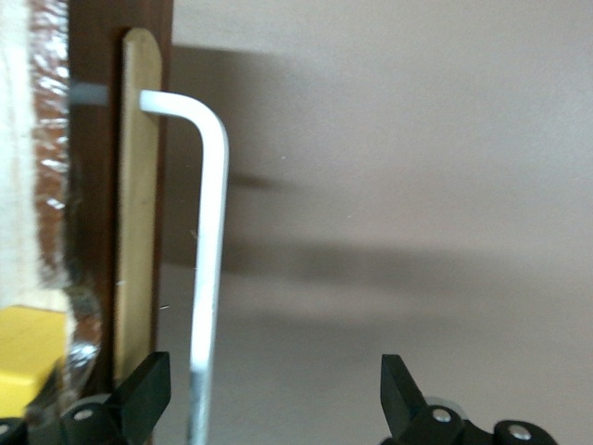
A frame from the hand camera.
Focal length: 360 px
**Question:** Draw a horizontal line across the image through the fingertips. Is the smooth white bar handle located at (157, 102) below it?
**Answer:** No.

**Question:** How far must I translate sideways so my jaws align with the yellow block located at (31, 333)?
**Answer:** About 96 mm left, I think.

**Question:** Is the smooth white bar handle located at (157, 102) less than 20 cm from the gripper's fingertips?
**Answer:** Yes.

